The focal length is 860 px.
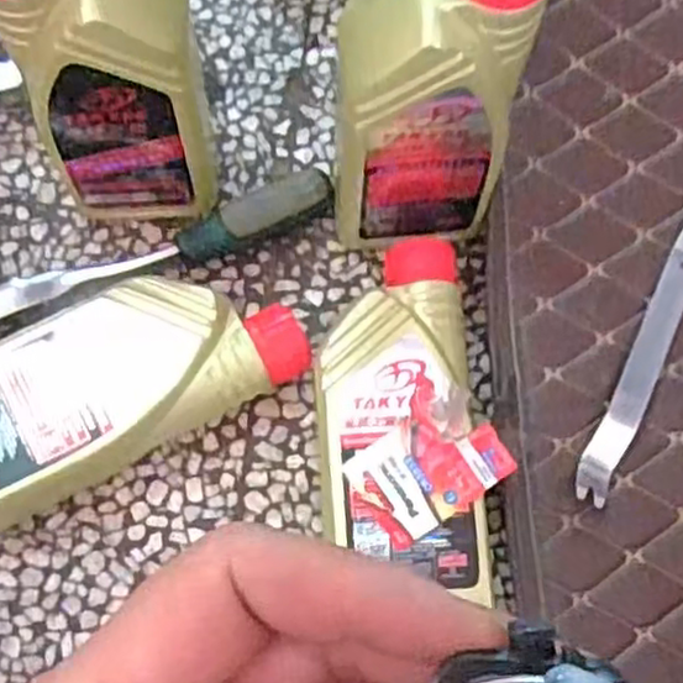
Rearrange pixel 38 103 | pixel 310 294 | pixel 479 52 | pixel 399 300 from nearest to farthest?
1. pixel 479 52
2. pixel 38 103
3. pixel 399 300
4. pixel 310 294

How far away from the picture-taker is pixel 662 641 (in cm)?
52.8

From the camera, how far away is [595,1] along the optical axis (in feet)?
2.12

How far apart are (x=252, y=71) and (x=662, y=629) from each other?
1.574ft

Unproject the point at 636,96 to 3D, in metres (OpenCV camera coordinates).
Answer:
(0.205, -0.166, 0.642)

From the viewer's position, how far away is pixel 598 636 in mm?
523

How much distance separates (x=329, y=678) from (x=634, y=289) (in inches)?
19.58

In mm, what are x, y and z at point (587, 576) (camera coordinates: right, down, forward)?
(154, 148, 533)

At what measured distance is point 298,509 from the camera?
1.833 feet

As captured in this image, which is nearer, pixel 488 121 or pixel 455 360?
pixel 488 121

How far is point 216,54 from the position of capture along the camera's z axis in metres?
0.67

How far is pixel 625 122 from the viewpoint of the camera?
0.64 meters

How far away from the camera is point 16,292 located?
1.857 feet

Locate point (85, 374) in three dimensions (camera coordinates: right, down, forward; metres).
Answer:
(-0.154, 0.021, 0.514)

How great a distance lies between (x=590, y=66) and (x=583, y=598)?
0.36 metres

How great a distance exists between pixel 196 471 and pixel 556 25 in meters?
0.39

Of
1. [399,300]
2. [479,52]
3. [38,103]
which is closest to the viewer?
[479,52]

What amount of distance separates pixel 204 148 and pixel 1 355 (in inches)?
7.01

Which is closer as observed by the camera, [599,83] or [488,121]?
[488,121]

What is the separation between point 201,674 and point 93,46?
1.265 feet

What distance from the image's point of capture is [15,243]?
2.007 feet

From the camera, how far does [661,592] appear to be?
53.8cm

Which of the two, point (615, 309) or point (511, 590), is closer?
point (511, 590)
